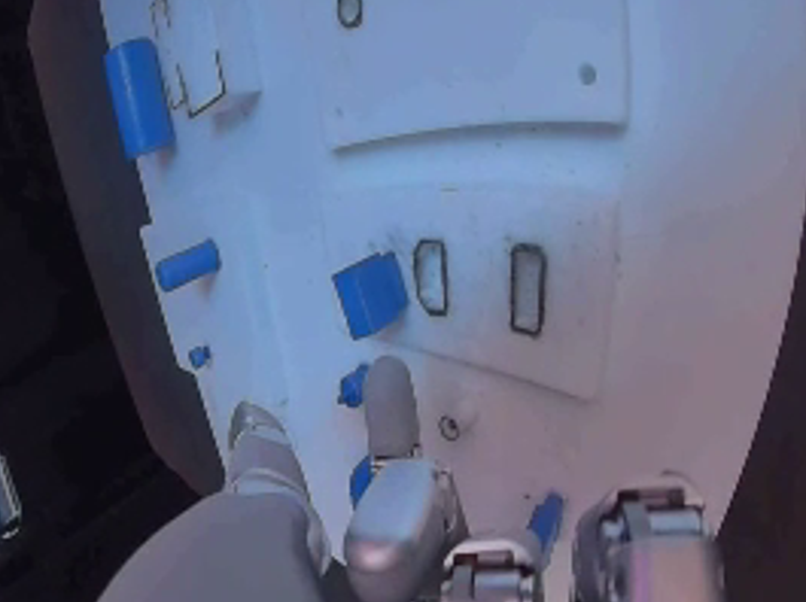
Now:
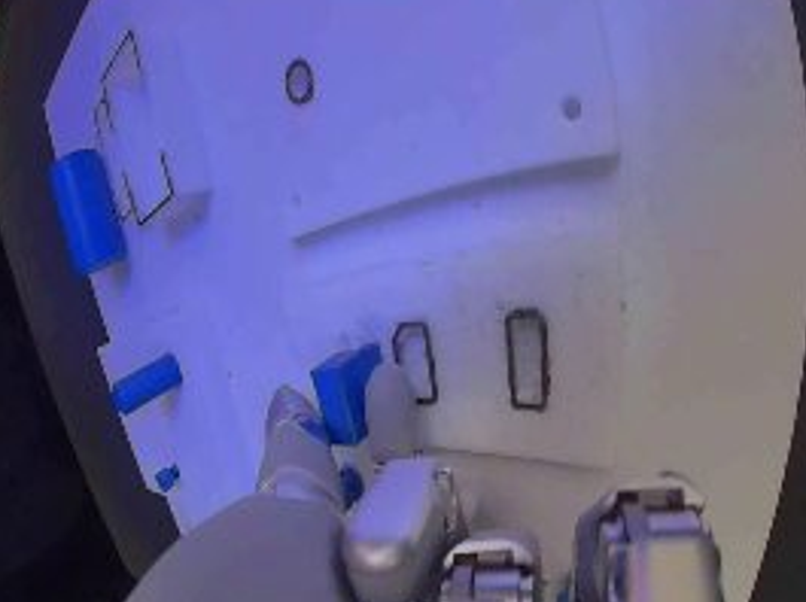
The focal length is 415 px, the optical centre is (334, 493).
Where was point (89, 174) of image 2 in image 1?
[143, 63]
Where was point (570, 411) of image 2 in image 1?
[560, 342]
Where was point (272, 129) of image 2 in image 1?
[320, 47]
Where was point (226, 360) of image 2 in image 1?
[263, 250]
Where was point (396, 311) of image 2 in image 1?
[419, 228]
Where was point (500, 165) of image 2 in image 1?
[519, 114]
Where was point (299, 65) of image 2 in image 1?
out of view
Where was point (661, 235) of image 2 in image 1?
[660, 203]
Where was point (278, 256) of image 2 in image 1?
[318, 162]
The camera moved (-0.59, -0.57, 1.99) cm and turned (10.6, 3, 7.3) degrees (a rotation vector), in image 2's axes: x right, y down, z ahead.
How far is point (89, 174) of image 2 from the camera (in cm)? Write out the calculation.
Same point in image 1: (143, 63)
Lens distortion: too large to triangulate
Depth by eye ~ 18.5 cm
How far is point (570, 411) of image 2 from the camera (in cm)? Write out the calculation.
Same point in image 1: (560, 342)
Lens distortion: too large to triangulate
Depth by eye ~ 11.0 cm
